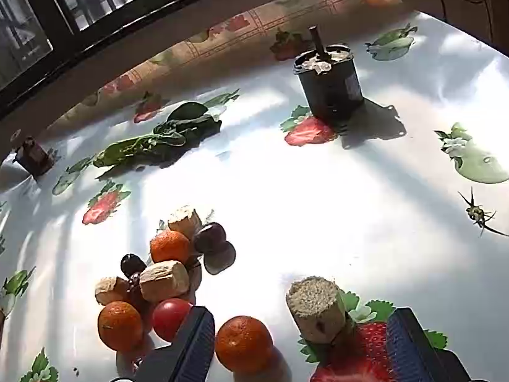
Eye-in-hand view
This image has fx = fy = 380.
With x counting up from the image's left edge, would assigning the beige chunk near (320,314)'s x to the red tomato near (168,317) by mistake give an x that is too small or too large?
too large

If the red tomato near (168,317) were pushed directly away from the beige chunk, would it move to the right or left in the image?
left

